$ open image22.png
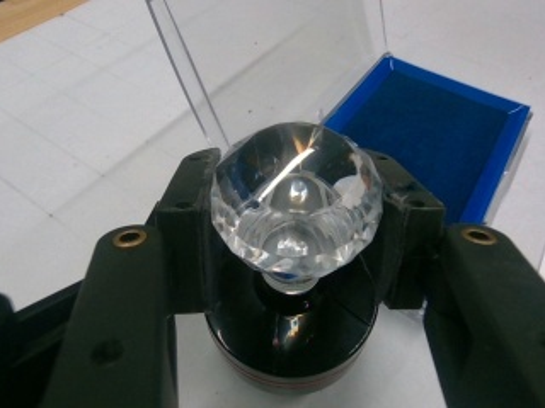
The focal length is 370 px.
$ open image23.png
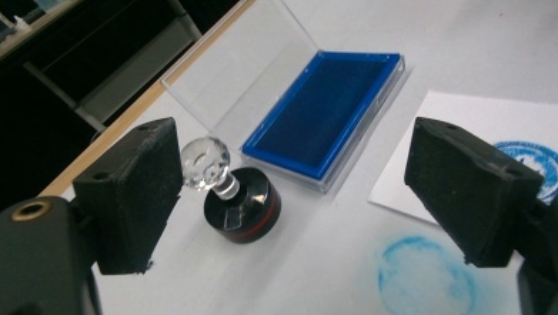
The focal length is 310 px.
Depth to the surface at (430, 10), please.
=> ~30.3 centimetres.
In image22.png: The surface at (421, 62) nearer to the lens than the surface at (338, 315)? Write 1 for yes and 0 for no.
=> 0
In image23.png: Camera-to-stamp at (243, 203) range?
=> ~21.1 centimetres.
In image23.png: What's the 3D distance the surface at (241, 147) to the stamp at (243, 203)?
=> ~6.5 centimetres.
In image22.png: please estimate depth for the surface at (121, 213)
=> ~16.9 centimetres.
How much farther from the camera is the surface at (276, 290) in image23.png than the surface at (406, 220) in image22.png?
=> 10.9 centimetres.
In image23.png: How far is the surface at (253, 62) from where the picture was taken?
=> ~35.2 centimetres.
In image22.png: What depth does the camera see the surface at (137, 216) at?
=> ~16.8 centimetres.
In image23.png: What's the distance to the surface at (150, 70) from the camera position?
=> ~173.1 centimetres.
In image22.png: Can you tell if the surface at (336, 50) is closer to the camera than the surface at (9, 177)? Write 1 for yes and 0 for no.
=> 0
